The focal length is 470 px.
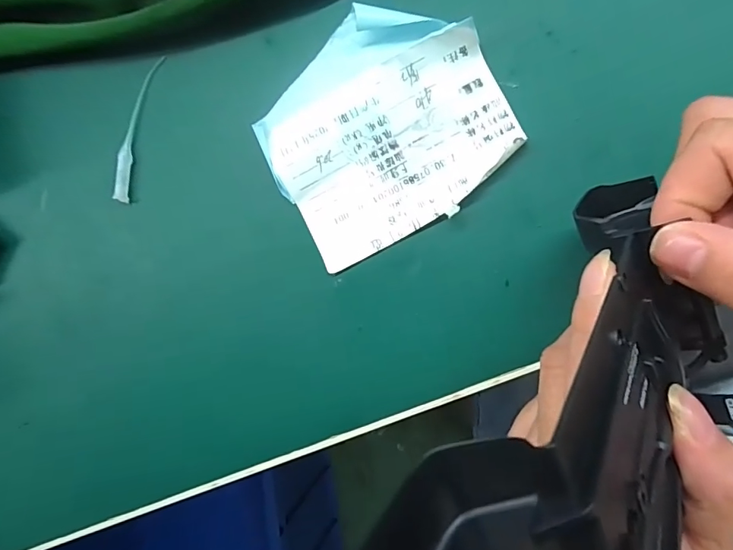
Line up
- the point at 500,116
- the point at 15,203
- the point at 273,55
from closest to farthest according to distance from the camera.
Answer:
the point at 500,116, the point at 273,55, the point at 15,203

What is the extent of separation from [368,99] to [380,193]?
39 mm

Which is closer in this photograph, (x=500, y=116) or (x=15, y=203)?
(x=500, y=116)

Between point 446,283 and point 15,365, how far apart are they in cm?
21.7

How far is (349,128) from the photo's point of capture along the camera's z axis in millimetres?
196

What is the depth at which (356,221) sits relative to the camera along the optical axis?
202 mm

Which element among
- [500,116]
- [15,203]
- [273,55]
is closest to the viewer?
[500,116]

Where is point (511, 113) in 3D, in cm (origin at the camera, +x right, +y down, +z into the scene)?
(6.0, -6.6, 18.5)

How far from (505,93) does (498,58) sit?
14 millimetres

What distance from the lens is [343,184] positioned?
20.2cm

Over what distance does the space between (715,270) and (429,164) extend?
0.112 m

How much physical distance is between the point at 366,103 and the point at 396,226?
52mm

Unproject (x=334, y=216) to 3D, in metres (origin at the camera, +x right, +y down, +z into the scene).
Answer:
(-0.013, -0.026, 0.203)

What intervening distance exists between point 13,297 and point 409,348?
0.651 ft

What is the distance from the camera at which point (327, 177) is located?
7.98 inches

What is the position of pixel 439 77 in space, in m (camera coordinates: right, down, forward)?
(0.031, -0.082, 0.190)

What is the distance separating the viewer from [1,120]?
24.3 cm

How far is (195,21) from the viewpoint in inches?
8.10

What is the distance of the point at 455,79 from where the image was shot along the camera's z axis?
19.0cm

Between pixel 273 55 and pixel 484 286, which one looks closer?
pixel 484 286

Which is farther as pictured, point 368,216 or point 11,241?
point 11,241

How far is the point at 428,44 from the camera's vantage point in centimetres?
18.3

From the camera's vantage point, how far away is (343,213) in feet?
0.665
